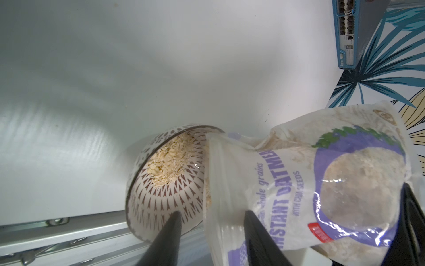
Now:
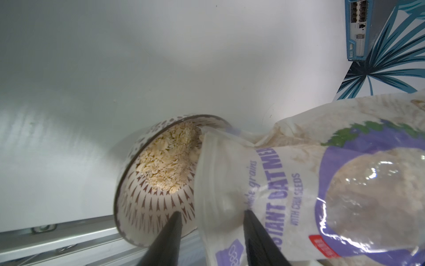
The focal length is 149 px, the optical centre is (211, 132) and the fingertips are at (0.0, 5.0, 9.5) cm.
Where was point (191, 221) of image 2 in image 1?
[192, 220]
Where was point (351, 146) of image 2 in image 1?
[334, 147]
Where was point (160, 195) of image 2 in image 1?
[163, 196]
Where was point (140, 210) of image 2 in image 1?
[146, 210]
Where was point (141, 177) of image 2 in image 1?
[146, 180]
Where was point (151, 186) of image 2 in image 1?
[155, 189]
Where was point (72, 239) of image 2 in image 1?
[83, 232]
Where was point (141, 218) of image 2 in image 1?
[147, 217]
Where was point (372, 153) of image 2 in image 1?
[351, 152]
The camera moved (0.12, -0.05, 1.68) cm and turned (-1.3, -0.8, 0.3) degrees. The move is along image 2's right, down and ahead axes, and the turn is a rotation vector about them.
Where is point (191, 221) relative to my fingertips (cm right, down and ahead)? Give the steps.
Match in image 1: (192, 220)
Lens distortion: small
With the camera's turn undone = (192, 220) rotated by (1.3, 0.8, -0.3) degrees = (195, 215)
Disparity in y = 215 - 221 = -6 px, too small to triangulate
Estimated depth ~ 15.7 cm
Right of the camera ~ -2.2 cm
Down from the camera ~ 8.8 cm
Offset = (right, down, depth) - fingertips = (-2.2, 8.8, 15.7) - (0.0, 5.0, 9.5) = (-2.2, 3.8, 6.2) cm
Between the fingers? no
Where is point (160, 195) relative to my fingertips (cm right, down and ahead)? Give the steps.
Match in image 1: (163, 196)
Lens distortion: small
With the camera's turn undone = (163, 196) rotated by (1.3, 0.8, -0.3) degrees = (166, 192)
Disparity in x = 166 - 160 = 6 px, too small to triangulate
Estimated depth ~ 15.4 cm
Right of the camera ~ -5.4 cm
Down from the camera ~ 6.1 cm
Offset = (right, down, depth) - fingertips = (-5.4, 6.1, 15.4) - (0.0, 5.0, 9.5) = (-5.4, 1.1, 5.9) cm
Between the fingers? no
